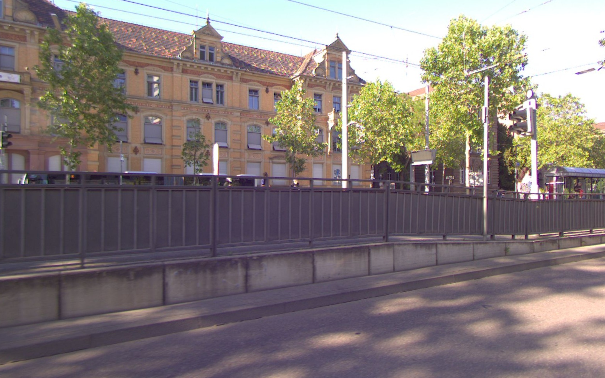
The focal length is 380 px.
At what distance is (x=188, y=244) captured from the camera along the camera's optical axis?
14.9ft

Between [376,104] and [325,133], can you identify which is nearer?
[376,104]

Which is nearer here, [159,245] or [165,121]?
[159,245]

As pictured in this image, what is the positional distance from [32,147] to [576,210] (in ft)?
117

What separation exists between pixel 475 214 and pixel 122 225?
20.5ft

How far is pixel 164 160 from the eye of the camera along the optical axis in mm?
38479

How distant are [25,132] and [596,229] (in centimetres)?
3658

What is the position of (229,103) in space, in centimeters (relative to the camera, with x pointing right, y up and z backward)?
(-806, 906, -4197)

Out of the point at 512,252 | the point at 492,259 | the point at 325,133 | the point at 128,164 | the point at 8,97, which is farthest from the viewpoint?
the point at 325,133

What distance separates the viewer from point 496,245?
24.6 feet

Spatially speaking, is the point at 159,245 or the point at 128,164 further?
the point at 128,164

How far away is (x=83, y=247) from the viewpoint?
3968 mm

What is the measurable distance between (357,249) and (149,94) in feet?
123

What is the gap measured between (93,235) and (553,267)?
733 centimetres

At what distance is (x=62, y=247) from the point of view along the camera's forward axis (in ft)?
12.6

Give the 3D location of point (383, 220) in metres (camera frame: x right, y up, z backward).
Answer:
(1.30, -0.48, -6.18)

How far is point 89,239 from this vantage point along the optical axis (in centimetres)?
395

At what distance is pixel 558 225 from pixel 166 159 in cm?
3571

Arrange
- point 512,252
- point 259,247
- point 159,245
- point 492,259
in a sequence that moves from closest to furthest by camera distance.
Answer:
point 159,245 → point 259,247 → point 492,259 → point 512,252

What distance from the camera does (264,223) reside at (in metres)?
5.08

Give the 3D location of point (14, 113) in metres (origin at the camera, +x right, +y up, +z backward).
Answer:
(-23.26, 5.90, -30.35)

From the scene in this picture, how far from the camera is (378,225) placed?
6.16 meters

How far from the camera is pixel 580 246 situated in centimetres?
867
